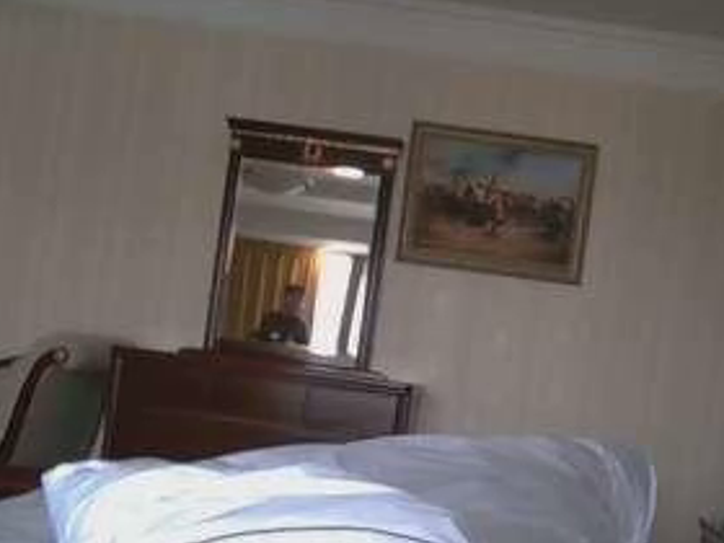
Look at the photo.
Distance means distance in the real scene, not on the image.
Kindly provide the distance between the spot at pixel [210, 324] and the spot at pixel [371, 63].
Approximately 1.29 m
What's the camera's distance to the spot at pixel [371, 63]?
Approximately 4.47 m
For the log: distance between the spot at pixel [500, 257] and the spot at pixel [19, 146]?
Approximately 2.08 m
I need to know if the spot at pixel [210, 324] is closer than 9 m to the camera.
Yes
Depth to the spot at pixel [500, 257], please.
Approximately 4.32 m
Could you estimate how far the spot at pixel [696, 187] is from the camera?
Approximately 4.26 m
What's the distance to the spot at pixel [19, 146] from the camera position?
Approximately 4.60 m
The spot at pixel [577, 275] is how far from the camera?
Approximately 4.28 m
